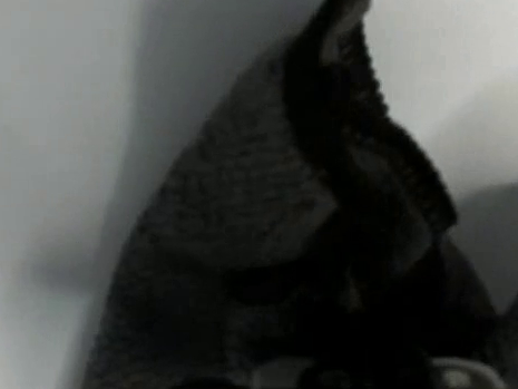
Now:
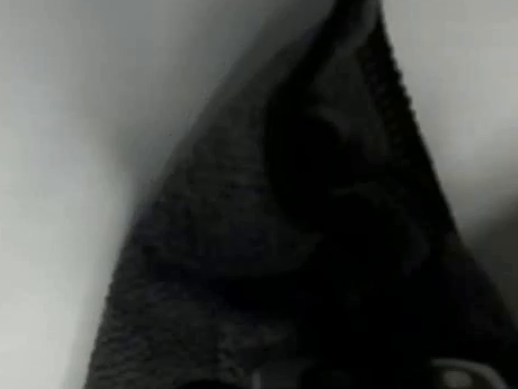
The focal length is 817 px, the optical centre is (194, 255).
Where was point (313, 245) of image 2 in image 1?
moved
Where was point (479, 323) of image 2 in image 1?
moved
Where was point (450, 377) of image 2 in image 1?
on the gripper
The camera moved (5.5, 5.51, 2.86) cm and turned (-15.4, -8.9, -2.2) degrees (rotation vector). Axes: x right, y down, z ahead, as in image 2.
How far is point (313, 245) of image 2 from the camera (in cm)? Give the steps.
Same point in image 1: it moved, so can't triangulate
Depth by eye: about 15.8 cm
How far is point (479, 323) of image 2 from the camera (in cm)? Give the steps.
Same point in image 1: it moved, so can't triangulate
Depth by eye: about 15.9 cm
